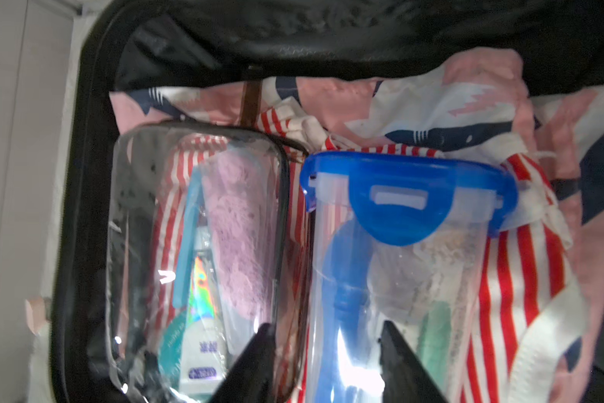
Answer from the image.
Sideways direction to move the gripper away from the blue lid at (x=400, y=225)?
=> left
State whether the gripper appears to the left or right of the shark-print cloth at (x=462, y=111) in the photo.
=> left
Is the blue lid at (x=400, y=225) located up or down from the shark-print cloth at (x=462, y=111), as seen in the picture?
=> down
